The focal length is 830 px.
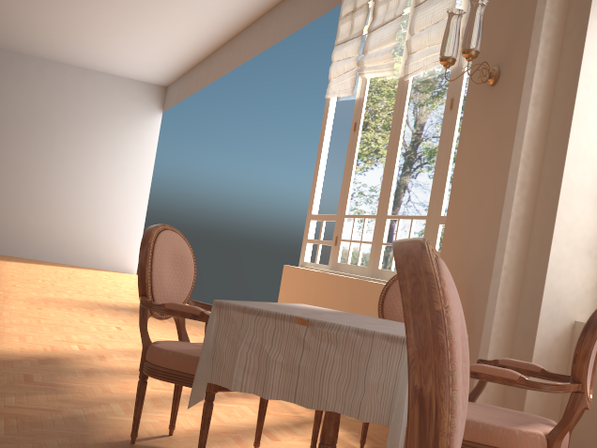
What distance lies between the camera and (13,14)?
1374 centimetres

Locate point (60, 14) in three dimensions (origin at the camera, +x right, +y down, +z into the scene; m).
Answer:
(-3.66, -3.21, 13.19)

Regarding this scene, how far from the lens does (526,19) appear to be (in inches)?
160

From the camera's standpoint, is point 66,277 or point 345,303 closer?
point 345,303

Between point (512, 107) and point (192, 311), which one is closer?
point (192, 311)

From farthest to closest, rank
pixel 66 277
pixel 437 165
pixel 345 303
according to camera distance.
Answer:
pixel 66 277
pixel 345 303
pixel 437 165

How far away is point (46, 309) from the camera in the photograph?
320 inches

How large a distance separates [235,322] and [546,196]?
172 cm

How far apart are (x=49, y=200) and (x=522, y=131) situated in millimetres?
14474

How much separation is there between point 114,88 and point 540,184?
14.6 metres

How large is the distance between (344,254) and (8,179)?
11.6 m

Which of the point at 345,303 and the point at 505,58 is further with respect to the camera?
the point at 345,303

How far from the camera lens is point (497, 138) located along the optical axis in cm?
411

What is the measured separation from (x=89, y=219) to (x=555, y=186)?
14566 mm

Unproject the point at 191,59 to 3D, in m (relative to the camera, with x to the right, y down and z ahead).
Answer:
(-1.85, -2.85, 14.76)

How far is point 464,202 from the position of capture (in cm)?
430

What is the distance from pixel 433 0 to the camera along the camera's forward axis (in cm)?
612

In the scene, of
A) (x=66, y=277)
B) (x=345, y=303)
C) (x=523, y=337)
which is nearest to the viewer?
(x=523, y=337)

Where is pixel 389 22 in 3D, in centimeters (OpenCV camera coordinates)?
(73, -162, 677)

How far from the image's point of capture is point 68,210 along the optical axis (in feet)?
56.4

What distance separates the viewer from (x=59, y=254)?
17.2 m

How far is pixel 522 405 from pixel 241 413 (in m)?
1.52

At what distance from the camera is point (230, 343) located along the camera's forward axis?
302cm
